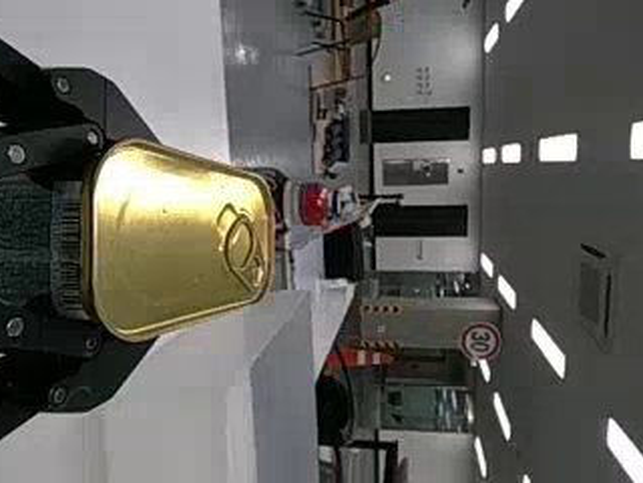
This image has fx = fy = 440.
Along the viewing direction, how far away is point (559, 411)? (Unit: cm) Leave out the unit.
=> 481
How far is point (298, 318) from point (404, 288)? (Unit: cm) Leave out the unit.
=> 951
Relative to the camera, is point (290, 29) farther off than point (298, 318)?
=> Yep.
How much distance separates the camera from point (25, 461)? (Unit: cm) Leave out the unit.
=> 25
